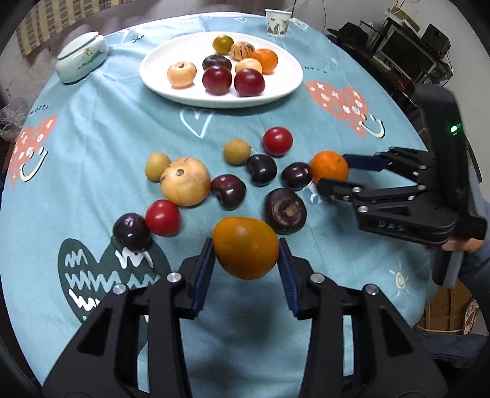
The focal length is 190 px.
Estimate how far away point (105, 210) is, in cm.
14.7
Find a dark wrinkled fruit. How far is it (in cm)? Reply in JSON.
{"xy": [285, 211], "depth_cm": 16.1}
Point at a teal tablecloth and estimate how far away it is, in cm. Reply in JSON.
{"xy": [107, 129], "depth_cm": 18.3}
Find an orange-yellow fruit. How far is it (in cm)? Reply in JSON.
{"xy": [245, 247], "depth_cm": 9.6}
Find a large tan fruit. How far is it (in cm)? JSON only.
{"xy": [185, 181], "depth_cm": 14.6}
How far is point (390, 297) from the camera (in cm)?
15.1
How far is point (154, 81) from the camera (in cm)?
20.5
